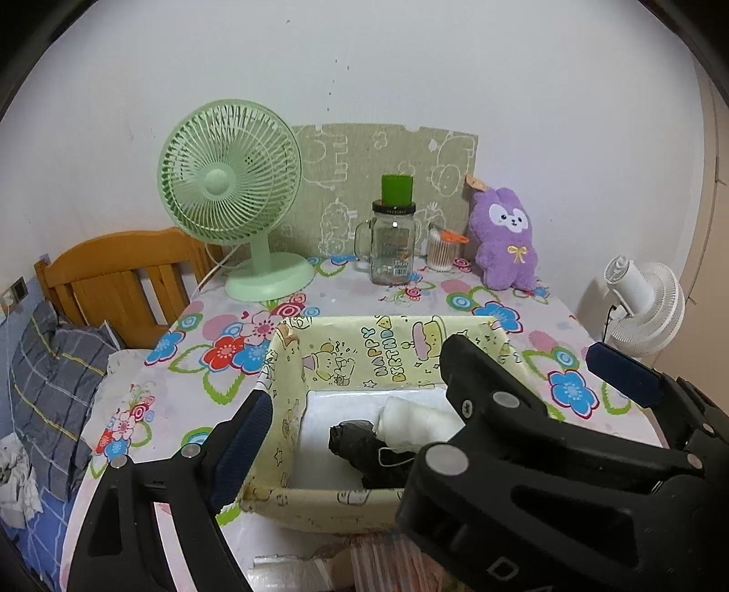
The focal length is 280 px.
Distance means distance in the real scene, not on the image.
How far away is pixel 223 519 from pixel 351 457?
0.427 feet

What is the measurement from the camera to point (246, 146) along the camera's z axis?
0.279 metres

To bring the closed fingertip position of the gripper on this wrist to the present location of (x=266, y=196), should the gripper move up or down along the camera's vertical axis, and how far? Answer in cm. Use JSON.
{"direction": "up", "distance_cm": 19.6}

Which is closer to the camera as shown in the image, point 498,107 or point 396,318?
point 396,318

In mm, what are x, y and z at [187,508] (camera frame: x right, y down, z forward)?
(-45, 48, 47)

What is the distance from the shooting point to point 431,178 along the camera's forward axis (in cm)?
51.4

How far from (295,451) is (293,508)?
114 millimetres

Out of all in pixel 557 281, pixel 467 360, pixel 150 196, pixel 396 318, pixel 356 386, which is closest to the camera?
pixel 467 360

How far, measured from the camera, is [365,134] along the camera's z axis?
1.510 feet

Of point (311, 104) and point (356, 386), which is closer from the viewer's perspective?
point (356, 386)

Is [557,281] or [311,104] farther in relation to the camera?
[557,281]

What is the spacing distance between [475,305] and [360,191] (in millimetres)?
318

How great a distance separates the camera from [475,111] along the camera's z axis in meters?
0.423

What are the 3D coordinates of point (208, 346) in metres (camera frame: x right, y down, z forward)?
(-0.224, 0.040, 0.350)

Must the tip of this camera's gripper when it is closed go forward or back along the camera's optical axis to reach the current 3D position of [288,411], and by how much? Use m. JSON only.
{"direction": "forward", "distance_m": 0.079}

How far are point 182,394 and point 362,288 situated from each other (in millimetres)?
330

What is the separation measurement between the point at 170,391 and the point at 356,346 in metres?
0.245

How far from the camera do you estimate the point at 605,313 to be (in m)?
0.720

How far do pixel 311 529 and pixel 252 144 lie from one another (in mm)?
399

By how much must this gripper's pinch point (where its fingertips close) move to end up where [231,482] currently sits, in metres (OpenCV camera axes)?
(-0.044, 0.018, -0.059)

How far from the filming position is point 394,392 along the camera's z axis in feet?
0.902

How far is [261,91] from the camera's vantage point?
0.385m

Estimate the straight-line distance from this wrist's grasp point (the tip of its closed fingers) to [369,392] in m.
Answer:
0.150

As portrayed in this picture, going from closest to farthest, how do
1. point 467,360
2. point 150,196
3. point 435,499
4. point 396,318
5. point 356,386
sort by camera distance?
point 435,499 → point 467,360 → point 396,318 → point 356,386 → point 150,196

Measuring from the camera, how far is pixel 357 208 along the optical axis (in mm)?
550

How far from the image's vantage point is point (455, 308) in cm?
43.2

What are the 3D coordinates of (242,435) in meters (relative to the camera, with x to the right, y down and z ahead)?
(-0.043, 0.041, 0.085)
